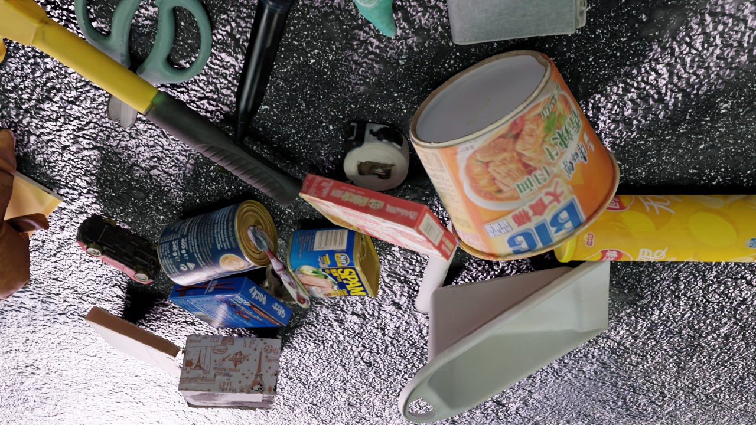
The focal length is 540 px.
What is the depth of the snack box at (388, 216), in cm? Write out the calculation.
Edges: (300, 190), (456, 242)
Real size ≈ 16.0 cm
Size in pixels = sqrt((456 - 300)^2 + (242 - 190)^2) = 164 px
Depth = focal length * real size / size in pixels = 540 * 16.0 / 164 = 52.7 cm
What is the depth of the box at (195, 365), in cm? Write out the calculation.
Edges: (85, 320), (279, 354)
Real size ≈ 28.3 cm
Size in pixels = sqrt((279 - 85)^2 + (354 - 320)^2) = 197 px
Depth = focal length * real size / size in pixels = 540 * 28.3 / 197 = 77.6 cm
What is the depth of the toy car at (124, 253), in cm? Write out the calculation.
Edges: (79, 226), (160, 270)
Real size ≈ 11.0 cm
Size in pixels = sqrt((160 - 79)^2 + (270 - 226)^2) = 92 px
Depth = focal length * real size / size in pixels = 540 * 11.0 / 92 = 64.6 cm
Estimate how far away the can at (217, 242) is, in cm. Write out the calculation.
Edges: (160, 263), (275, 227)
Real size ≈ 13.6 cm
Size in pixels = sqrt((275 - 160)^2 + (263 - 227)^2) = 121 px
Depth = focal length * real size / size in pixels = 540 * 13.6 / 121 = 60.7 cm
